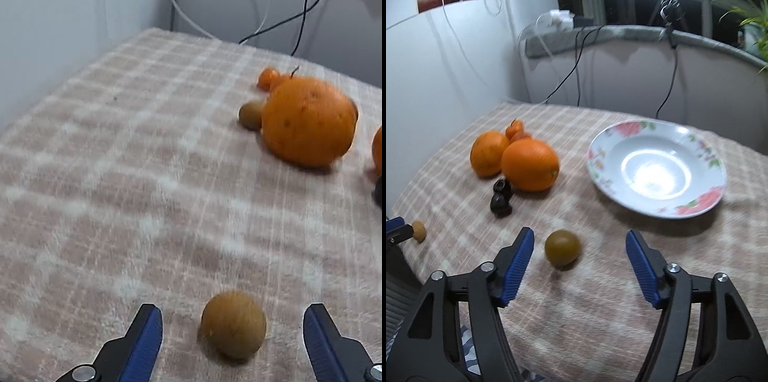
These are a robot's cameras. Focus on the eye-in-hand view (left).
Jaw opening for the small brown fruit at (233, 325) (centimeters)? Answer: I'd put it at 3.0 cm.
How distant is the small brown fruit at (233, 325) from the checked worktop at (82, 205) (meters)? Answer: Roughly 0.127 m.
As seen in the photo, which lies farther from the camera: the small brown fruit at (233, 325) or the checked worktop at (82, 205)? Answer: The checked worktop.
